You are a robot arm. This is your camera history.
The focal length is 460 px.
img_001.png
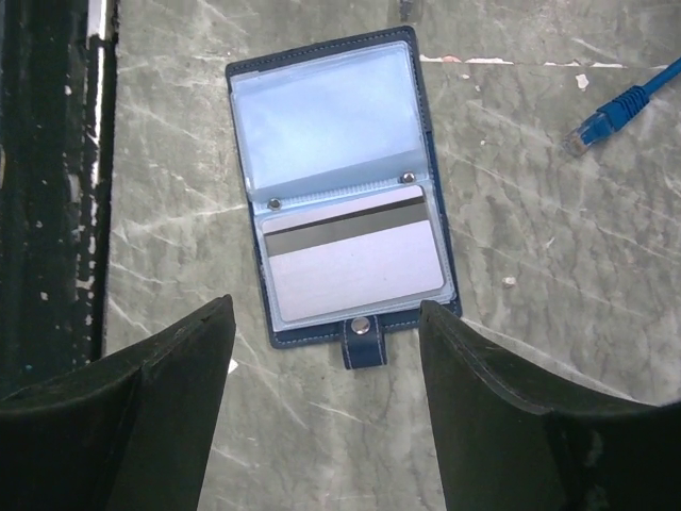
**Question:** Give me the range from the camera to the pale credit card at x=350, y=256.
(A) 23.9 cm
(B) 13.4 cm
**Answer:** (A) 23.9 cm

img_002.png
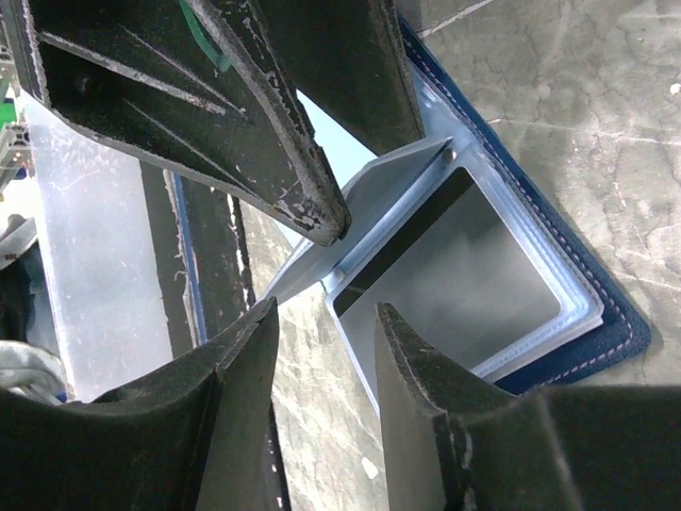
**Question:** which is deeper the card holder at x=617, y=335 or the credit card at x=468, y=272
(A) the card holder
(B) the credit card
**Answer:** (B) the credit card

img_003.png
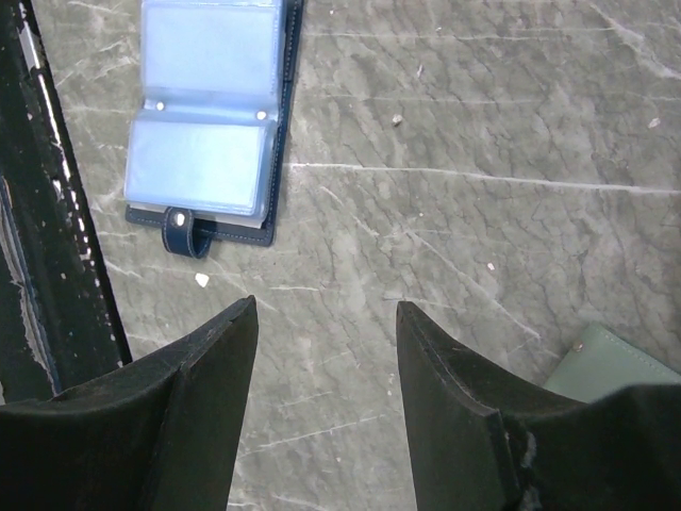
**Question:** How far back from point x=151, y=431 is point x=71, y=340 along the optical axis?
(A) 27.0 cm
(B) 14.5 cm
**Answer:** (A) 27.0 cm

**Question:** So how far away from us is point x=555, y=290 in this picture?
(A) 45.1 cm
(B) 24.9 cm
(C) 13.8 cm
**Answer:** (B) 24.9 cm

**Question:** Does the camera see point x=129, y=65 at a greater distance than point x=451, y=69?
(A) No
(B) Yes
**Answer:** (B) Yes

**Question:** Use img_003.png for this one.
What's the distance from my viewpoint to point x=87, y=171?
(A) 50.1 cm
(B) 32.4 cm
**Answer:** (B) 32.4 cm

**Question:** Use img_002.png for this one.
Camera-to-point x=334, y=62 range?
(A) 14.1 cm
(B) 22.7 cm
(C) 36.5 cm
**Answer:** (A) 14.1 cm

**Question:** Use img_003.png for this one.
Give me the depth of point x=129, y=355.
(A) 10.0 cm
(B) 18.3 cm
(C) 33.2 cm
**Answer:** (C) 33.2 cm

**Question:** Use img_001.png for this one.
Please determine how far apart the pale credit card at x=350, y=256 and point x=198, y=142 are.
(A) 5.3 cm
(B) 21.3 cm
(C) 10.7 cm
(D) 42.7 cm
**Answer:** (C) 10.7 cm

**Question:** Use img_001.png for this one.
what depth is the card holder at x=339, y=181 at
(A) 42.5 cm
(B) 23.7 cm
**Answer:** (B) 23.7 cm

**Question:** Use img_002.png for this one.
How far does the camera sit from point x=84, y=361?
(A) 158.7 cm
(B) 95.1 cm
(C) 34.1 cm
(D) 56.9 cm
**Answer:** (D) 56.9 cm

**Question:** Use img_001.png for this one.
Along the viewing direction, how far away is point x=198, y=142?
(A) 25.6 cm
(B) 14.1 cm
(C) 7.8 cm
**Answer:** (A) 25.6 cm

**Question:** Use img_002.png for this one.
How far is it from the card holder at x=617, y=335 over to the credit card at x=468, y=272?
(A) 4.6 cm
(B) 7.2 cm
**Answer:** (A) 4.6 cm

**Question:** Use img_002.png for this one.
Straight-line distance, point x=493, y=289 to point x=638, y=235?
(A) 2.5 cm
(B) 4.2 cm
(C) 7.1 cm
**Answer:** (B) 4.2 cm

